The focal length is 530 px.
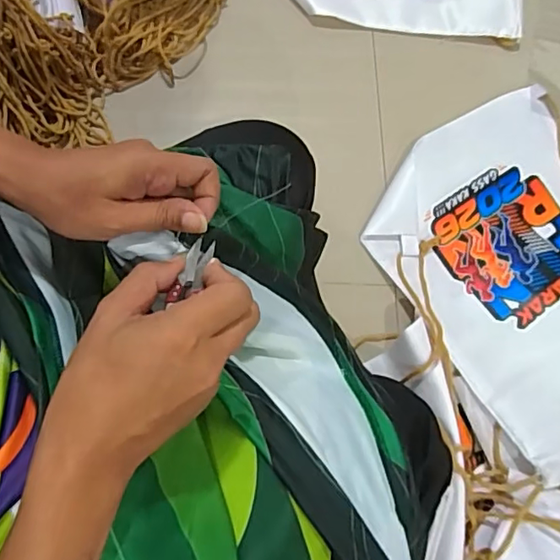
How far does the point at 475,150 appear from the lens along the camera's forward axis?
2.340ft

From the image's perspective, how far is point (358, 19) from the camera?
0.742 metres

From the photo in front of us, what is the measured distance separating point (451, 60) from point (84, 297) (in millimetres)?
623

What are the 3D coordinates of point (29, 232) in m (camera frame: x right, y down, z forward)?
(-0.210, -0.042, 0.420)

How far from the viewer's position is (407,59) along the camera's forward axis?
743 mm

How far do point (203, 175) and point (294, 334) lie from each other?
0.734 feet

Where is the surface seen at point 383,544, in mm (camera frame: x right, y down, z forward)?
(74, 195, 474)

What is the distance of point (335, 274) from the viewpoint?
2.205 feet

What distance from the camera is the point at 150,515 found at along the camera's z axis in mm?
377

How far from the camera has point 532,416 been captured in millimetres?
605

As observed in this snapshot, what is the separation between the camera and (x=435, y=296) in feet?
2.176

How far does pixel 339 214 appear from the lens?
68.2 cm

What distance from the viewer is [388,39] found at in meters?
0.747

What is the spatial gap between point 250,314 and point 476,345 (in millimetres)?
380

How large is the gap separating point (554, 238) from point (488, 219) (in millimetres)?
78

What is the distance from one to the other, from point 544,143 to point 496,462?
396 mm

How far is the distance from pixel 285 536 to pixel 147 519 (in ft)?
0.400

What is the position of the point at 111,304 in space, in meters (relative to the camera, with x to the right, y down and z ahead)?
(-0.108, 0.012, 0.330)
